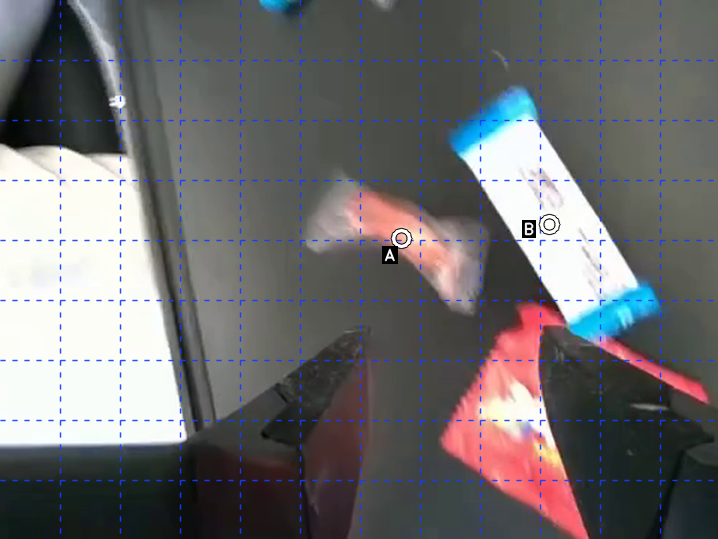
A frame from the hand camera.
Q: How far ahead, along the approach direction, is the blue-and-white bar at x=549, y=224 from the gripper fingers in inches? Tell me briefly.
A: 3.0 inches along the approach axis.
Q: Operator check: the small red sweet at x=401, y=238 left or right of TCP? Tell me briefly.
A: Going by the photo, left.
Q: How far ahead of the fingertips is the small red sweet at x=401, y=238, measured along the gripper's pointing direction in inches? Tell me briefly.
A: Roughly 3.9 inches.
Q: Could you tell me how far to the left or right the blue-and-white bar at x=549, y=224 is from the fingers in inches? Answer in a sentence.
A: That's 1.5 inches to the right.
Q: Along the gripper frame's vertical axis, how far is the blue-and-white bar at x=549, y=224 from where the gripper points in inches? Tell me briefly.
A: Approximately 0.3 inches up.
